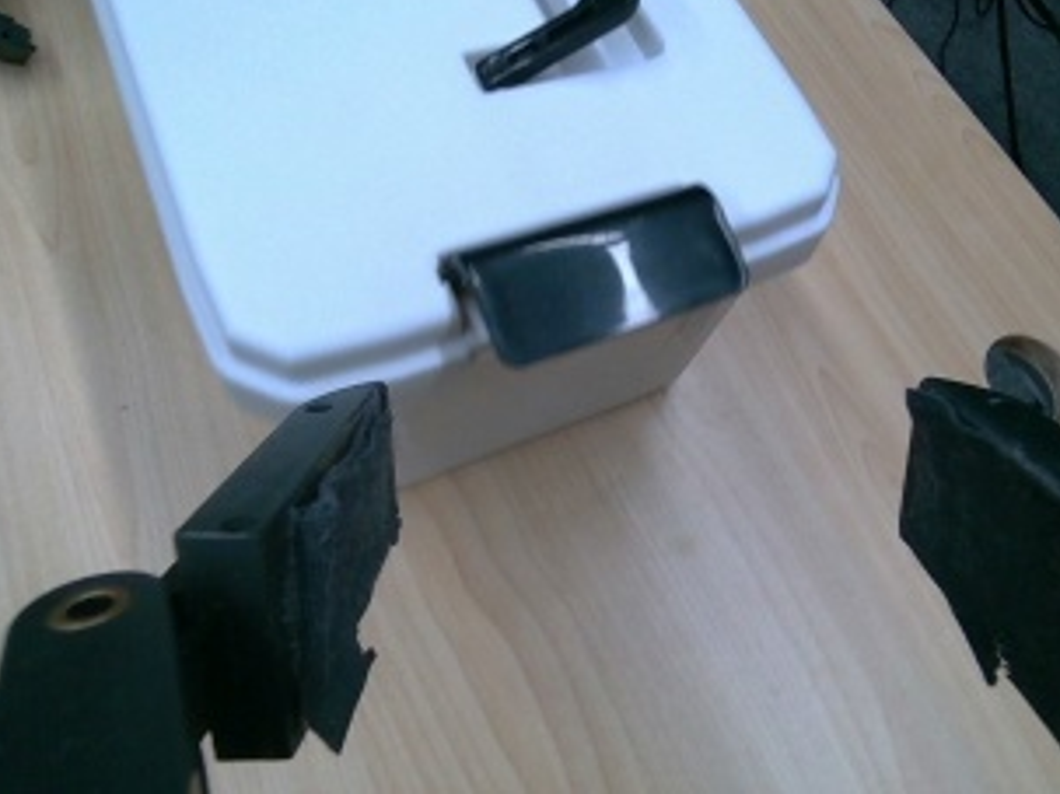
Would you mind estimating how wide the black clip is, in inches? Leave out the unit. 1.2
How far into the scene is the black clip, counting from the camera, in inches? Leave out the unit. 7.4
The black clip: how long, in inches? Leave out the unit. 2.7
Tell me how far into the scene the lid sits, measured from the camera. Report lengths in inches. Leave out the unit. 8.0
